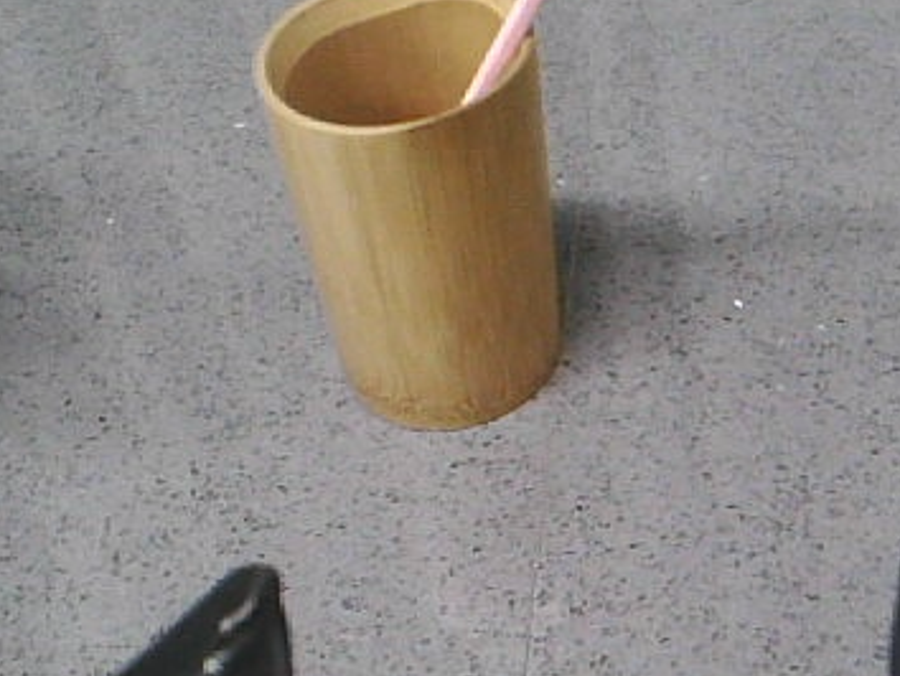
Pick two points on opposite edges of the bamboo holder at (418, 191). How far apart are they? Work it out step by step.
Actual size ≈ 7.5 cm
Edge pixels: (303, 234), (545, 166)
Size in the image = √((545 - 303)² + (234 - 166)²) = 251 px
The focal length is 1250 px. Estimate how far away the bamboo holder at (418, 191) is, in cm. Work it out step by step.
Depth = focal length × actual size / size in the image = 1250 × 7.5 / 251 = 37.4 cm
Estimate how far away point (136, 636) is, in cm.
37.6
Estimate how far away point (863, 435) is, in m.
0.418
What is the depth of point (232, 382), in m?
0.446
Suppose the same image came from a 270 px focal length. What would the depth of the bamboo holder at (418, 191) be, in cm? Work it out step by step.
Depth = focal length × actual size / size in the image = 270 × 7.5 / 251 = 8.1 cm
